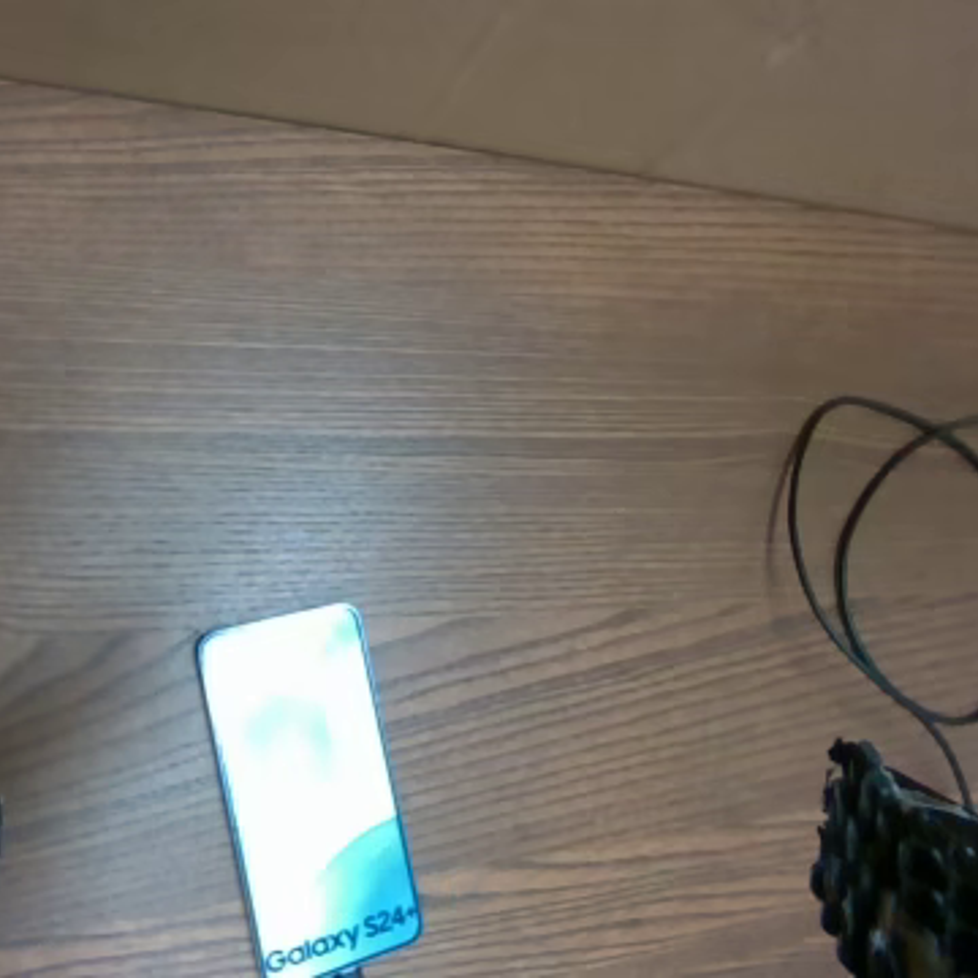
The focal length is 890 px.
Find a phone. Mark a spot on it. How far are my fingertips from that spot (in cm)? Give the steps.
Where the fingertips would meet: pixel (406, 803), depth ≈ 9.5 cm
Phone: pixel (289, 691), depth ≈ 40.0 cm
Forward = object depth - fingertip depth = 40.0 - 9.5 = 30.5 cm
Right of the fingertips ≈ -5.6 cm
Down from the fingertips ≈ 5.7 cm
Total distance = √(forward² + right² + down²) = √(30.5² + (-5.6)² + 5.7²) = 31.5 cm
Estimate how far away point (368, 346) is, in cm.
45.1
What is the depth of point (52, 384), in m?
0.394
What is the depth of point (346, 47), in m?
0.408
